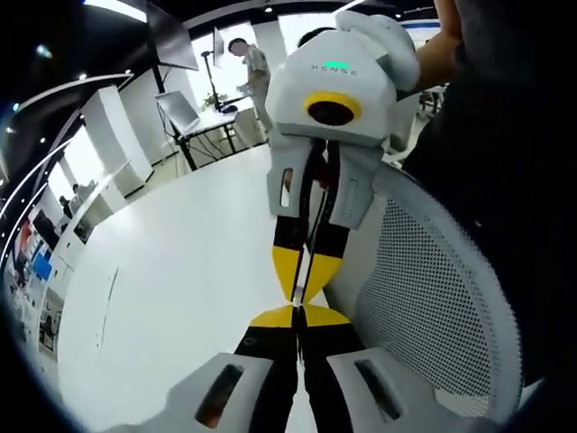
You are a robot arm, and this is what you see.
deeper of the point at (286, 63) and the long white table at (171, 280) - The long white table at (171, 280)
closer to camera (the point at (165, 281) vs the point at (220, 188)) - The point at (165, 281)
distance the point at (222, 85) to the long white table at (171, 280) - 143 inches
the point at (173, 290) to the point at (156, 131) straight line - 193 inches
